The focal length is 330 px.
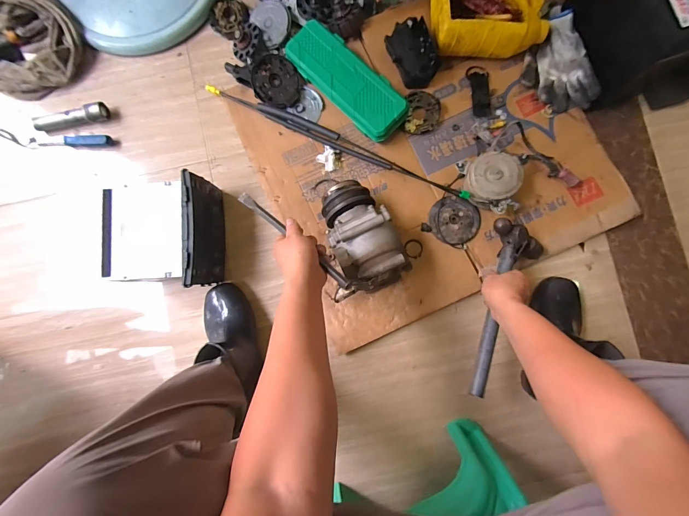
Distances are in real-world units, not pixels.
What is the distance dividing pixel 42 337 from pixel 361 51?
0.92m

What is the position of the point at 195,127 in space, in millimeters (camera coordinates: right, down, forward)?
(-339, -298, 750)

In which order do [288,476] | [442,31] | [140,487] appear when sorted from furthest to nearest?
1. [442,31]
2. [288,476]
3. [140,487]

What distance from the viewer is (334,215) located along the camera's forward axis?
62.0 cm

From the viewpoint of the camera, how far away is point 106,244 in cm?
60.8

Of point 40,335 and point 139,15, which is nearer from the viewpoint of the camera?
point 40,335

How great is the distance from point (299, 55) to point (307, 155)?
20.5 cm

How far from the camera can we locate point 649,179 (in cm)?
70.5

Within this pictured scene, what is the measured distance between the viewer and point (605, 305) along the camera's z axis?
708 millimetres

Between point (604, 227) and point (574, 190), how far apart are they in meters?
0.10

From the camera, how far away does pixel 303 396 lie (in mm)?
329

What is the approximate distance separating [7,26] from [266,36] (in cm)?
61.5

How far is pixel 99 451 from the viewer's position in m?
0.27

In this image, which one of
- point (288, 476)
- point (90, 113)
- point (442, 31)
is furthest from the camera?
point (90, 113)

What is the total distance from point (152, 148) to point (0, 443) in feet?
2.50

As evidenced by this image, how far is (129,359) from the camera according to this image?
0.68 metres

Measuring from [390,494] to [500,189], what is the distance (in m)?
0.65

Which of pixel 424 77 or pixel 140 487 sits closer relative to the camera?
pixel 140 487

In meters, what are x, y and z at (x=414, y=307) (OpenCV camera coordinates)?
(0.145, 0.102, 0.678)

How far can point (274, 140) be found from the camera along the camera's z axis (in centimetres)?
72.4

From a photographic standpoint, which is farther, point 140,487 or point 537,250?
point 537,250

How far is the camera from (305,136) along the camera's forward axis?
2.353 ft

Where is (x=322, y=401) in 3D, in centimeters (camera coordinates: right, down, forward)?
(-2.2, 14.8, 34.1)
